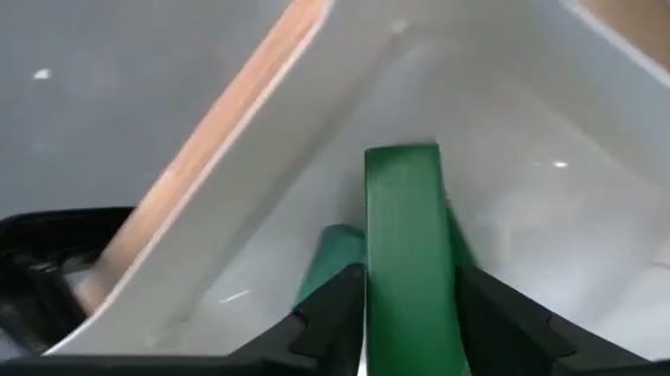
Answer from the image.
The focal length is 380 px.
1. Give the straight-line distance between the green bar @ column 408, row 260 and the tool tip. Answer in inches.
0.4 inches
